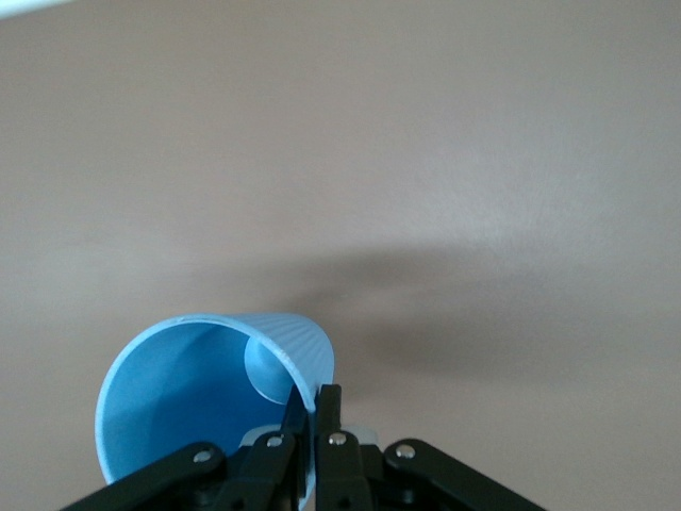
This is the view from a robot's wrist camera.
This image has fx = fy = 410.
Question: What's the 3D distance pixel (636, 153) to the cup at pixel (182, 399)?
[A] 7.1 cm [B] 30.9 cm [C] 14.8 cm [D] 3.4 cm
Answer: B

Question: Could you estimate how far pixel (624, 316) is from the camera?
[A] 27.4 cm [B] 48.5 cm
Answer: A

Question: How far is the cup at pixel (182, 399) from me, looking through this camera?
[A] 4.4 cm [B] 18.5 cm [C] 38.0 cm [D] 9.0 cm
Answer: B

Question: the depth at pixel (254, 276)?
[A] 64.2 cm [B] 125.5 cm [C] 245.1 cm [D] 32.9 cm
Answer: D

